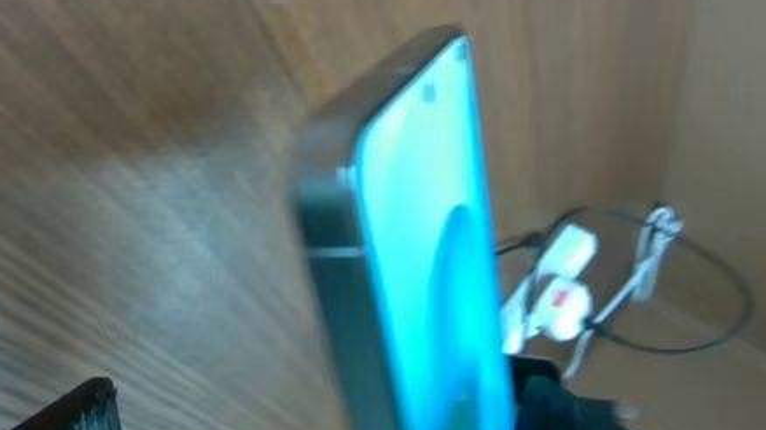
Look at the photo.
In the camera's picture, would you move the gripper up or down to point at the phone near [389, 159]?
up
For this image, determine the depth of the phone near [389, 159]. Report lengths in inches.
about 2.7 in
